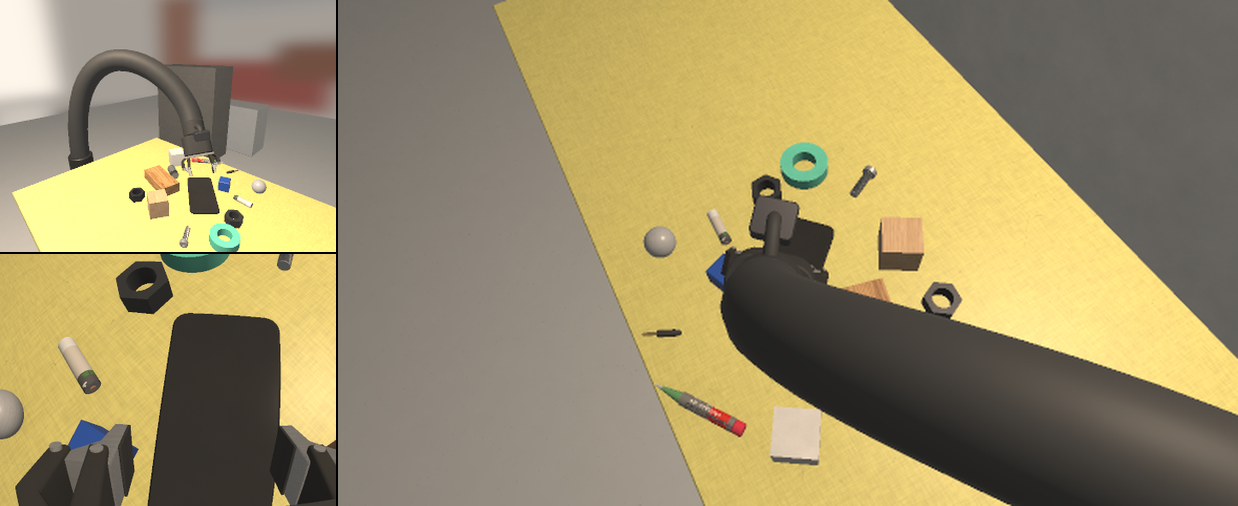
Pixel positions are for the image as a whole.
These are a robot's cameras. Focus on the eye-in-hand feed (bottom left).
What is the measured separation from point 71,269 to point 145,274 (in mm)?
96

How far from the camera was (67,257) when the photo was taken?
24.4cm

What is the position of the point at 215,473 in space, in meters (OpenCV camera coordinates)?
(0.028, 0.055, 0.139)

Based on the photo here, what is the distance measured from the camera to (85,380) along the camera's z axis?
6.67 inches

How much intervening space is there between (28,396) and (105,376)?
7.6 centimetres

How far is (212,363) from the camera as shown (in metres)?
0.162

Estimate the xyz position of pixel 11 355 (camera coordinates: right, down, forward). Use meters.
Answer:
(-0.153, -0.026, 0.213)

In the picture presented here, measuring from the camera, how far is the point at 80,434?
0.455ft

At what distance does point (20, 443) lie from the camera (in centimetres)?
18.1

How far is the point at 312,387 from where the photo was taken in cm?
15.1

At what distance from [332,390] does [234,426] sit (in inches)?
3.00

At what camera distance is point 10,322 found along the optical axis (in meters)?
0.229

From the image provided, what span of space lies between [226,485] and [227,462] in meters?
0.014

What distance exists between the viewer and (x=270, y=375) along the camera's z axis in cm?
15.2
